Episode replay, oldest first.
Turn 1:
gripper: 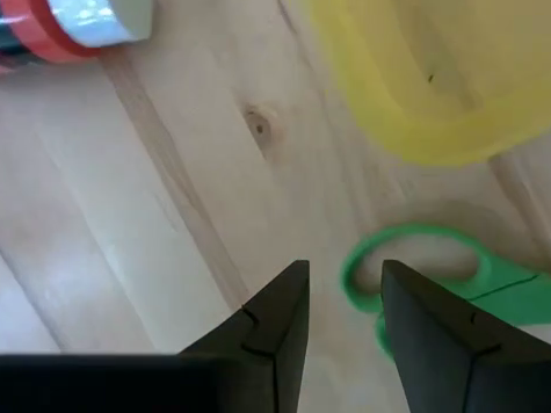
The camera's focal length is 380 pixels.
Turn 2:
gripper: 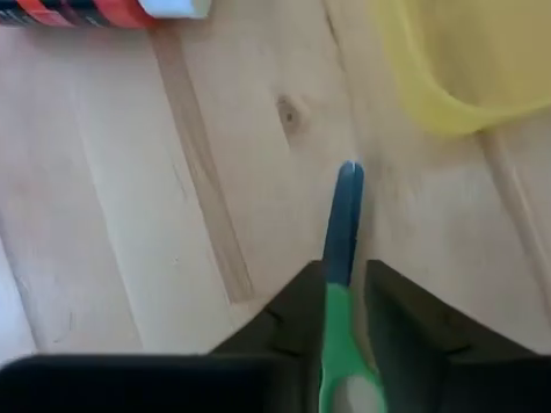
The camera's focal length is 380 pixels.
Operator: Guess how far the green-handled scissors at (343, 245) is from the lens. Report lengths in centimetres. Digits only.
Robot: 14.5
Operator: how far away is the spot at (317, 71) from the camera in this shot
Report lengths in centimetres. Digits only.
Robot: 15.4
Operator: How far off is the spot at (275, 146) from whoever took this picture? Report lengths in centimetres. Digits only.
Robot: 15.7
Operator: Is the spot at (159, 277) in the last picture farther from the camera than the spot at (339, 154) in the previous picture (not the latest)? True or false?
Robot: true
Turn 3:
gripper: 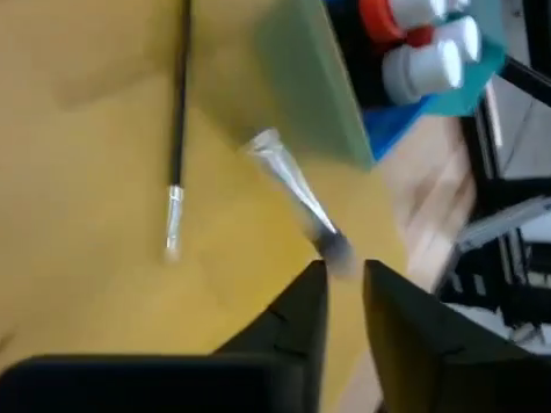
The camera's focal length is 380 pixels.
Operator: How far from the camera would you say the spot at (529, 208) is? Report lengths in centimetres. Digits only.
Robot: 47.7
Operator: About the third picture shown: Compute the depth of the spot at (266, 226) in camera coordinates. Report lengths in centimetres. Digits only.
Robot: 23.8
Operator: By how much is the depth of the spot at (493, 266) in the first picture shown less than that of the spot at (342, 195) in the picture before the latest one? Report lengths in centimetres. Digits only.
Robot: 2.3
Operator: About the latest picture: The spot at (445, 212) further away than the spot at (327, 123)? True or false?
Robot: true
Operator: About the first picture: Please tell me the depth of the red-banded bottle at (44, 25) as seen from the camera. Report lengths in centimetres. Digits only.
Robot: 13.1
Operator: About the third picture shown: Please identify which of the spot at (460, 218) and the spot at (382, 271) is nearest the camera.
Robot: spot at (382, 271)
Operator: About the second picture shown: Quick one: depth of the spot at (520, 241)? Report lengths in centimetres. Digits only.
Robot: 13.6
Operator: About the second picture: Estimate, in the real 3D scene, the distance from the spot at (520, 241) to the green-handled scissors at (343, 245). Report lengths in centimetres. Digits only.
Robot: 6.8
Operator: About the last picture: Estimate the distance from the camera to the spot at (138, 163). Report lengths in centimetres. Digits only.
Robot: 18.2
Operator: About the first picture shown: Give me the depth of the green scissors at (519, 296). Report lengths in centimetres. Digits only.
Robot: 12.3
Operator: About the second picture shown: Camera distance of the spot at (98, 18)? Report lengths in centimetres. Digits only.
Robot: 15.3
